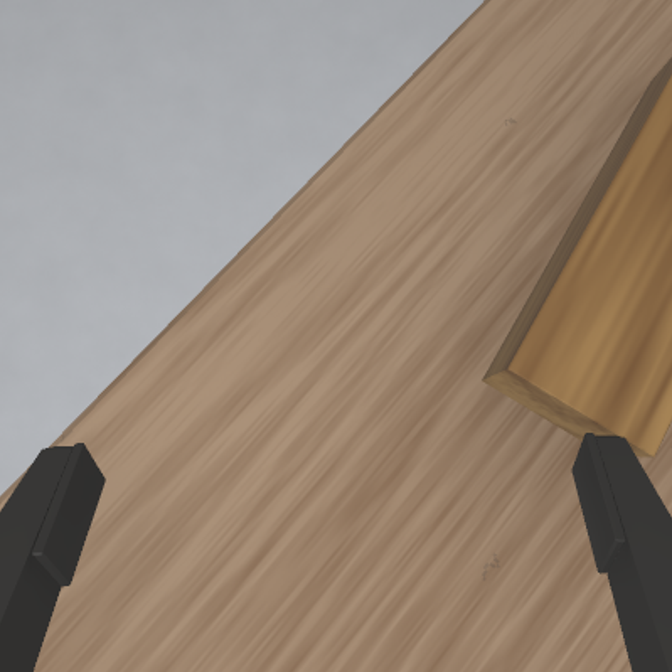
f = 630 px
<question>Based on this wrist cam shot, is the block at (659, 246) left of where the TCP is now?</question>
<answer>Nope.</answer>
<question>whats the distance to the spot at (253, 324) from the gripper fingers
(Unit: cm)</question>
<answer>4.6 cm.</answer>
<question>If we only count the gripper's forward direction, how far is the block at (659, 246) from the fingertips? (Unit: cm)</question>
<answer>3.9 cm.</answer>
